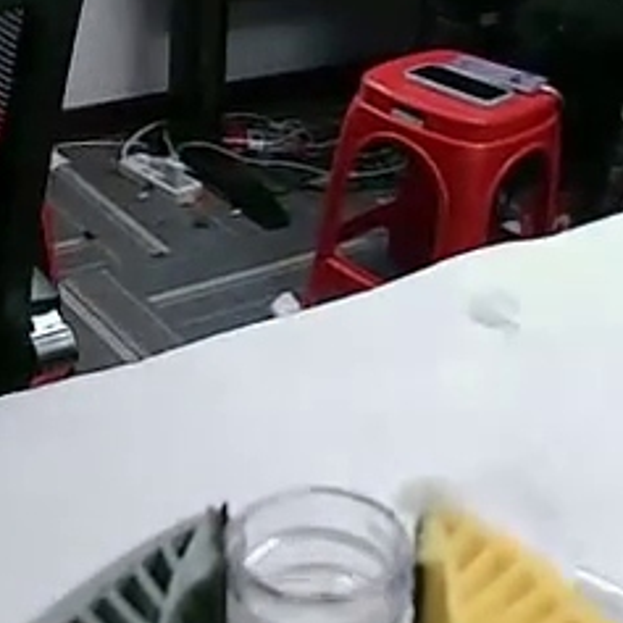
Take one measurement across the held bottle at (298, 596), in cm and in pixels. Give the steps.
Physical size ≈ 2.0 cm
Opposite edges: (230, 596), (411, 596)
Size in the image = 411 − 230 = 181 px
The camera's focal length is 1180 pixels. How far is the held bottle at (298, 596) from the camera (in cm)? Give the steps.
Distance = focal length × physical size / size in the image = 1180 × 2.0 / 181 = 13.0 cm
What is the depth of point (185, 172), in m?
2.325
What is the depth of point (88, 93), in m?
2.440
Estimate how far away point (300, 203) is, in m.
2.292
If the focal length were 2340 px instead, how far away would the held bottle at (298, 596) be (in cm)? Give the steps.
Distance = focal length × physical size / size in the image = 2340 × 2.0 / 181 = 25.9 cm
